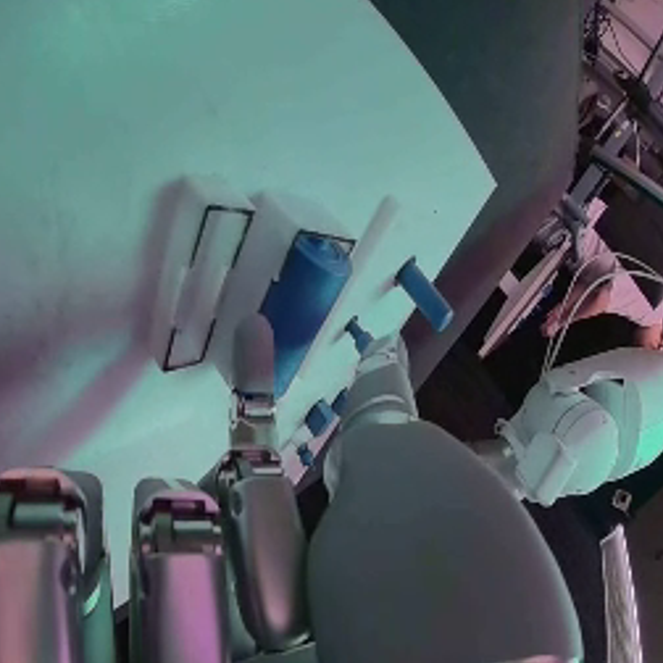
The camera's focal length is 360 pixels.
Estimate the distance between the camera and the spot at pixel (82, 261). In cm, please.
roughly 8.6cm

Please give distance of the spot at pixel (93, 219) from the blue block near (309, 301). In cm, please.
roughly 7.5cm

Does the blue block near (309, 301) or the spot at pixel (93, 219) sit farther from the camera?
the blue block near (309, 301)

